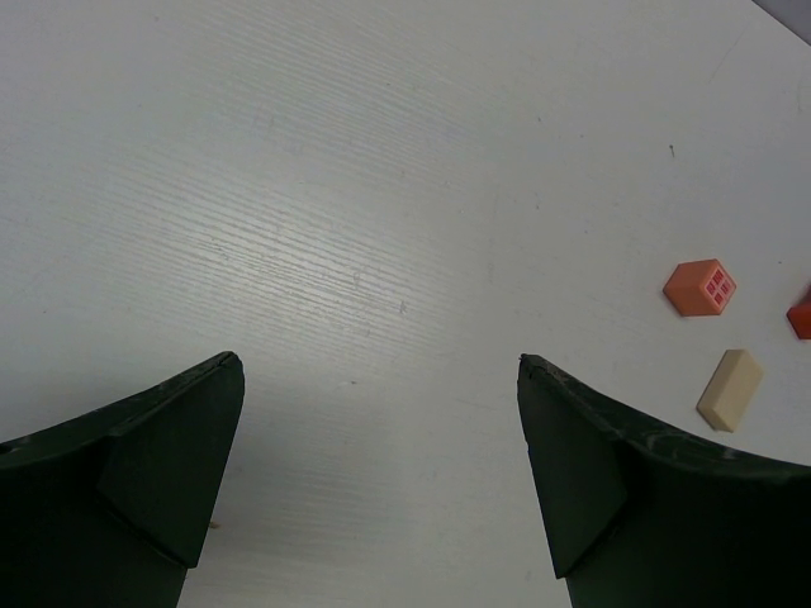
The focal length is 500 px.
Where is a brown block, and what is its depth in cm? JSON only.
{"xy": [725, 399], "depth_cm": 37.3}
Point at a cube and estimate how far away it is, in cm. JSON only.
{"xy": [700, 288], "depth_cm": 34.8}
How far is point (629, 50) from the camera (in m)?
0.371
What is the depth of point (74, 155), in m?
0.235
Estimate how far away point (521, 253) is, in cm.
32.6
